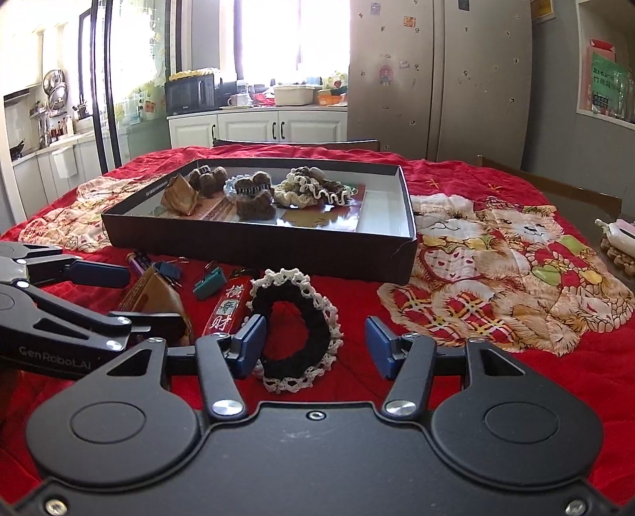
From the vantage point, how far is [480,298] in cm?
20.6

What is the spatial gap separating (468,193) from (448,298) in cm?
25.8

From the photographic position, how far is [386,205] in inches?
13.93

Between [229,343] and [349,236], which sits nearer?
[229,343]

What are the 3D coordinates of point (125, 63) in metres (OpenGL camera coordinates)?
(-1.378, 1.346, -1.489)

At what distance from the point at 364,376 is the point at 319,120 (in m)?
1.750

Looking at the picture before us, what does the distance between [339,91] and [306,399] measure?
1.917 m

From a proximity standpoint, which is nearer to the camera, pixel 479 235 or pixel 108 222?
pixel 108 222

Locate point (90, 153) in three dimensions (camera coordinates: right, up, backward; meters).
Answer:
(-1.969, 0.839, -1.936)

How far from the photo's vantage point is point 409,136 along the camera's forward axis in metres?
1.283

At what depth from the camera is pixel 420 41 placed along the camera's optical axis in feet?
3.411

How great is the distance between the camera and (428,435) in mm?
47

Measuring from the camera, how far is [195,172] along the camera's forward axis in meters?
0.377

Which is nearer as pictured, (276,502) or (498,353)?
(276,502)

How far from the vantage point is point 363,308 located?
206mm

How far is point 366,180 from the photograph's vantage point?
0.402 meters

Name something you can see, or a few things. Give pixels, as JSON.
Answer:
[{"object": "red quilted tablecloth", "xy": [451, 389]}]

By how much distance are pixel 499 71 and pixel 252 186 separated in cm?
138.4
